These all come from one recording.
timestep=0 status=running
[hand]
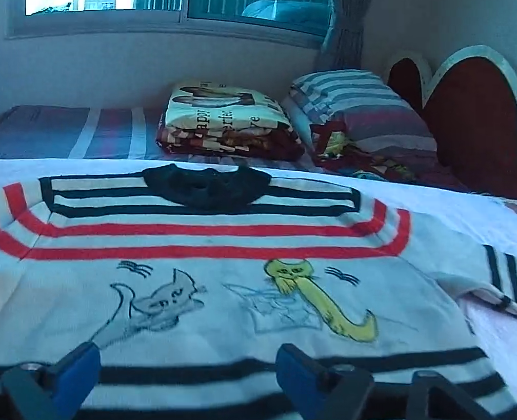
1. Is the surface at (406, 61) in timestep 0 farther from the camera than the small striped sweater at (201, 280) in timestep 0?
Yes.
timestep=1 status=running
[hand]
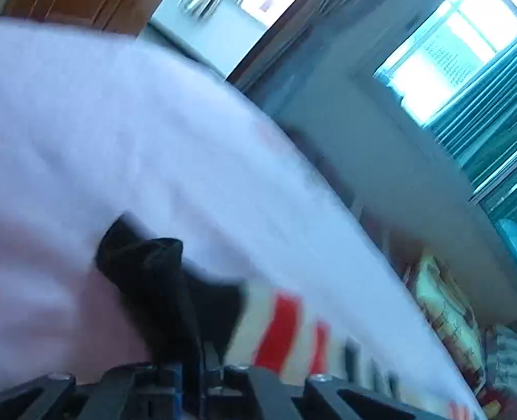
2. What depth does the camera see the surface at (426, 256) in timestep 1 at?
It's about 1.57 meters away.
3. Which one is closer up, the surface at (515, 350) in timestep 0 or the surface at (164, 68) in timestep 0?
The surface at (515, 350) in timestep 0.
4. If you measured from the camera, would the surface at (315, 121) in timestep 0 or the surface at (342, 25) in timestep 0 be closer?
The surface at (315, 121) in timestep 0, it seems.
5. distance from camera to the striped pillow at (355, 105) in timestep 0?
I'd say 1.46 meters.
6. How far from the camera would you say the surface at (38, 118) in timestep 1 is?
0.16 meters or so.
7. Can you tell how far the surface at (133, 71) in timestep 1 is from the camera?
Around 0.28 meters.
